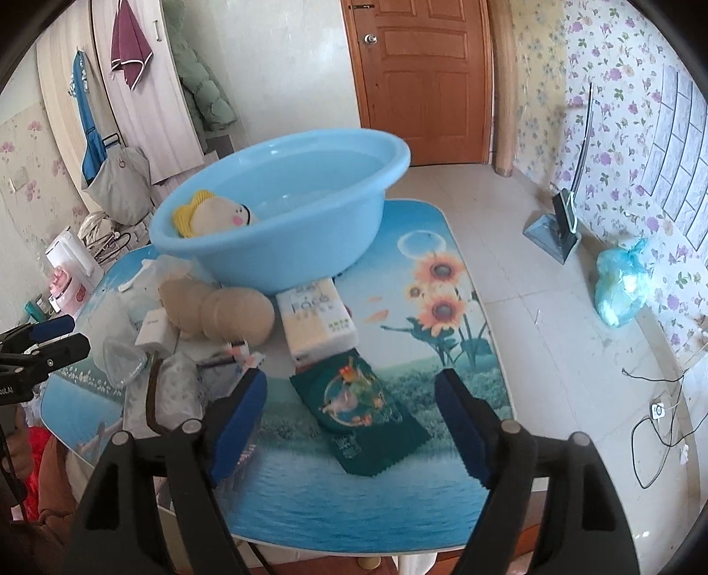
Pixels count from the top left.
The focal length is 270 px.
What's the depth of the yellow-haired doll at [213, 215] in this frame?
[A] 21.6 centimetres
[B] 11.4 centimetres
A

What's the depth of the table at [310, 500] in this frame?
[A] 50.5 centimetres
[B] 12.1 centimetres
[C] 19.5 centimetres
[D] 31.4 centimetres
B

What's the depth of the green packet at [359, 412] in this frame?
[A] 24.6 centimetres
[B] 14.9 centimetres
B

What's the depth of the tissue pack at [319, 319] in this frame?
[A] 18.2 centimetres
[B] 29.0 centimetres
A

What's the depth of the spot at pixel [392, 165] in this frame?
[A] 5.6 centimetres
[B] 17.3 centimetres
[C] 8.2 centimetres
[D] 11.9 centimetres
B

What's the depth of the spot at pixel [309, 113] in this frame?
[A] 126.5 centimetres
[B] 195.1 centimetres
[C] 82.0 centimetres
A

